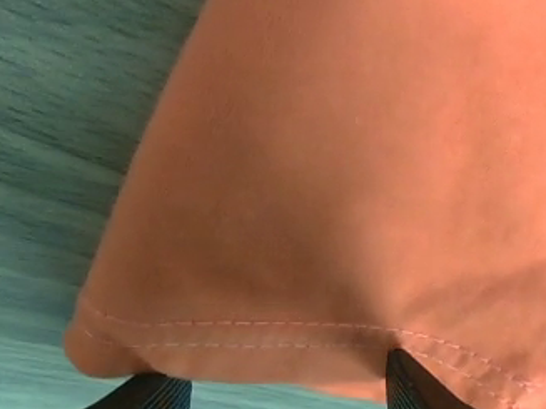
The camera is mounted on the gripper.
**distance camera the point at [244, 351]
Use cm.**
14.0

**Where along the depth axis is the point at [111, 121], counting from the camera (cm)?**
10.1

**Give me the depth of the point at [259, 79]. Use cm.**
9.7

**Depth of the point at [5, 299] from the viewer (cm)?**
12.7

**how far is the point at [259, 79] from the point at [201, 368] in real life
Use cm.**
7.0

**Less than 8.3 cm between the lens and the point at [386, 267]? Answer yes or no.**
No.

